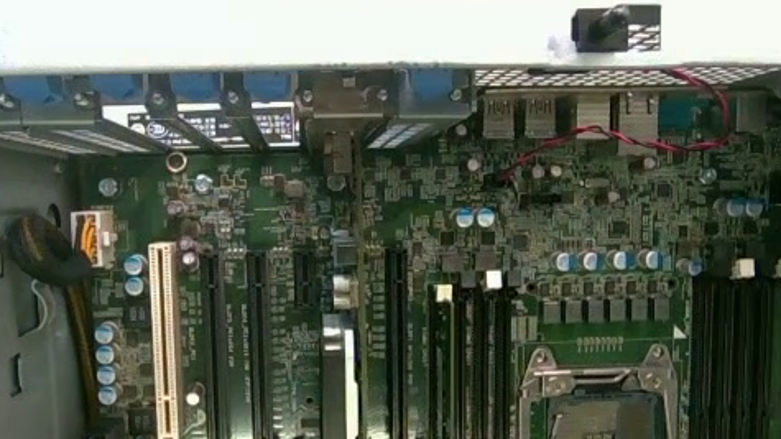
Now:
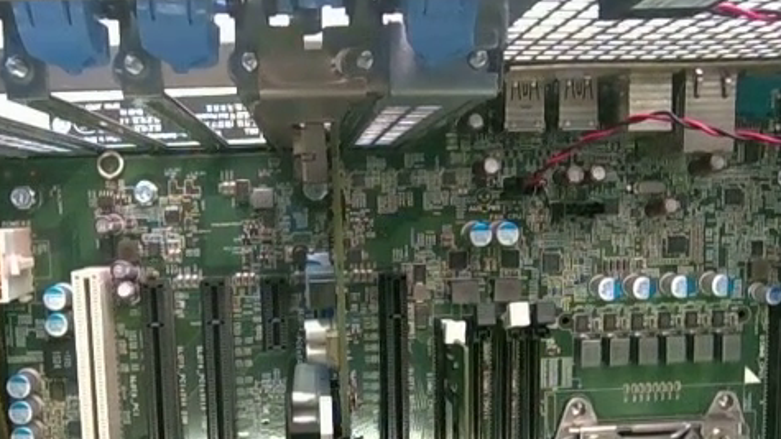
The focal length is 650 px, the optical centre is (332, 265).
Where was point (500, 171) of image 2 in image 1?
[480, 169]
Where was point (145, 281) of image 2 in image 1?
[203, 253]
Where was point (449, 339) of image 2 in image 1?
[440, 299]
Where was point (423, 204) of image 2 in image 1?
[420, 195]
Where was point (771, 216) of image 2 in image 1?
[694, 206]
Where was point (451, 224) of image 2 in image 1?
[442, 210]
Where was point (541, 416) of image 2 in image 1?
[512, 363]
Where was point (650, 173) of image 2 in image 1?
[598, 171]
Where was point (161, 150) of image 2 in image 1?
[217, 150]
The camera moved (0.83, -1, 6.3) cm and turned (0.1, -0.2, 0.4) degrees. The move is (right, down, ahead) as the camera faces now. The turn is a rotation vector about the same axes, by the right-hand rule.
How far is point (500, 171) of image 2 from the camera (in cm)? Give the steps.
In image 1: (480, 169)
Lens distortion: small
With the camera's turn undone = (480, 169) rotated by (-0.1, 0.2, -0.4) degrees = (482, 169)
Disparity in x = 482 - 500 = -18 px
Pixels from centre = 482 - 332 = 150 px
Depth = (focal length · move right - pixels from centre · move ahead) / disparity = (650 · 0.83 - 150 · 6.3) / (-18) = (539.5 - 945) / (-18) = -405.5 / (-18) = 22.5 cm
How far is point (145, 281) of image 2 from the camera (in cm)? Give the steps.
In image 1: (203, 253)
Lens distortion: small
With the camera's turn undone = (203, 253) rotated by (-0.1, 0.2, -0.4) degrees = (205, 255)
Disparity in x = 205 - 145 = 60 px
Pixels from centre = 205 - 332 = -127 px
Depth = (focal length · move right - pixels from centre · move ahead) / disparity = (650 · 0.83 - (-127) · 6.3) / 60 = (539.5 - (-800.1)) / 60 = 1339.6 / 60 = 22.3 cm
